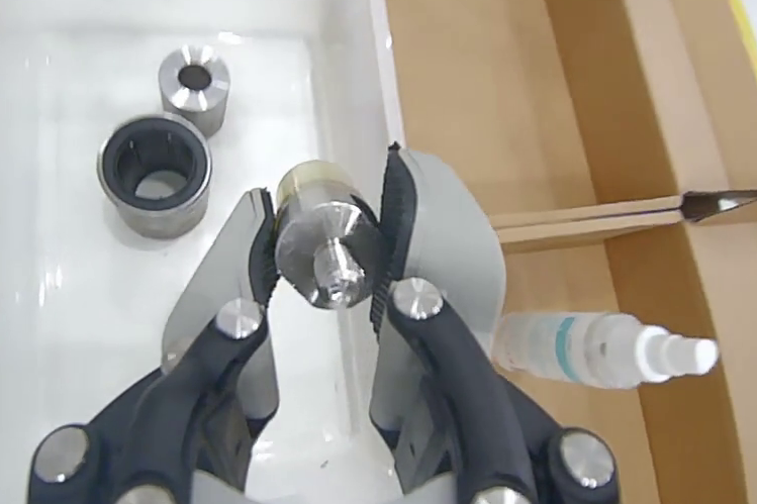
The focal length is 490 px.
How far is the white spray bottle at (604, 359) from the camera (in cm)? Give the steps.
Physical span ≈ 3.9 cm
Endpoints: (603, 389), (607, 312)
Span in the image = √((607 − 603)² + (389 − 312)²) = 77 px
Depth = focal length × physical span ÷ span in the image = 490 × 3.9 ÷ 77 = 24.8 cm
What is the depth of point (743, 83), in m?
0.469
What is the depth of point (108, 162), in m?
0.224
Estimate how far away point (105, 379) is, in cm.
26.1
